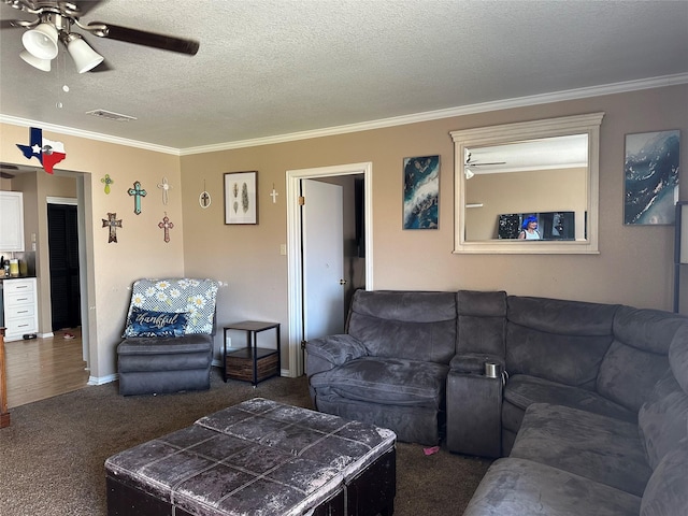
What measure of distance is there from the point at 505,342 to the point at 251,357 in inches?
93.3

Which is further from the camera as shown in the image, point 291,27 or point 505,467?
point 291,27

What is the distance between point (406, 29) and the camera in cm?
223

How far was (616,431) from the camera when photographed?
2088 millimetres

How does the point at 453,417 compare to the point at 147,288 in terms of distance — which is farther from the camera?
the point at 147,288

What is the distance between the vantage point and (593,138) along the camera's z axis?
124 inches

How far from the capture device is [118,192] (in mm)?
4559

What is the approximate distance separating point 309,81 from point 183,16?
993mm

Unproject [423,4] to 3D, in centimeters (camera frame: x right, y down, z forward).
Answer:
(36, -114, 200)

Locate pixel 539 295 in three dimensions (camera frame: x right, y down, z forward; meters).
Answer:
(1.49, 0.28, 3.40)

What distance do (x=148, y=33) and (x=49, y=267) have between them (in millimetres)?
6094

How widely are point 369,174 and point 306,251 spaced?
1075mm

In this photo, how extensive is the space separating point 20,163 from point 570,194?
4.48 meters

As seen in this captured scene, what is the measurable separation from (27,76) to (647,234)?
4160 mm

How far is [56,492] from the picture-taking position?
2461mm

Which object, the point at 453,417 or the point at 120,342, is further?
the point at 120,342

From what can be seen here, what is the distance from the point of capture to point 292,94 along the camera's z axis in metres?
3.19

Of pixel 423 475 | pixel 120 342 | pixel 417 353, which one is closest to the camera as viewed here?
pixel 423 475

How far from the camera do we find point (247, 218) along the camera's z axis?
187 inches

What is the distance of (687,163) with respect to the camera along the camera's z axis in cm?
290

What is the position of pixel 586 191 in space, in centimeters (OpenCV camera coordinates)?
(174, -48, 321)

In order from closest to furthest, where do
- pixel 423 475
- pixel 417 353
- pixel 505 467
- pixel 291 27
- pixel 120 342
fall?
1. pixel 505 467
2. pixel 291 27
3. pixel 423 475
4. pixel 417 353
5. pixel 120 342

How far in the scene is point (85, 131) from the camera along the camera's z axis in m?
4.21
